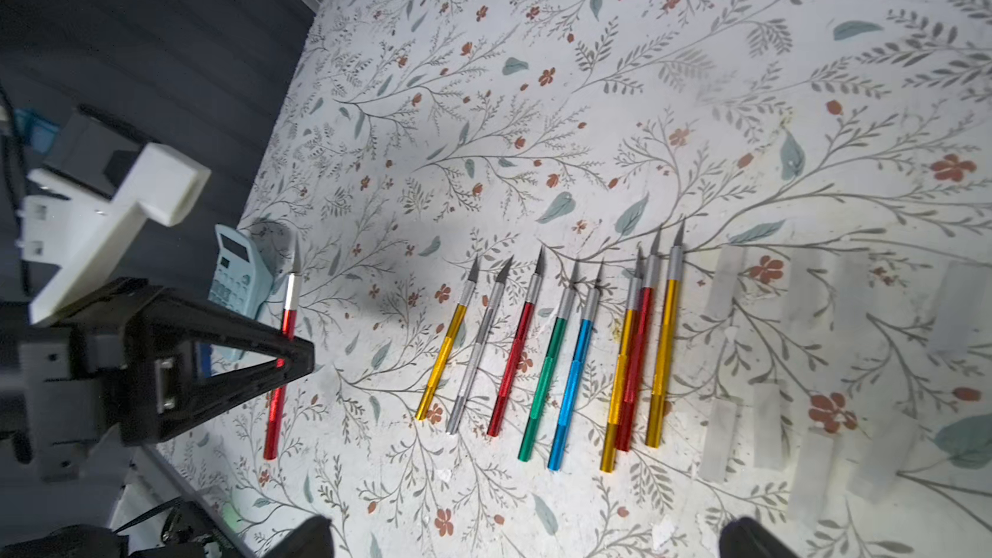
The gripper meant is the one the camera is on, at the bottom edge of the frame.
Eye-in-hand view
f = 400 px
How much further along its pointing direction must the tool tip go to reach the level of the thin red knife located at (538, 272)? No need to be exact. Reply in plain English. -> Counting only the direction the gripper points, the thin red knife located at (538, 272) is ahead of the jaw tips by 22 cm.
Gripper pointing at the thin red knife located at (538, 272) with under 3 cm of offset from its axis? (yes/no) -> Yes
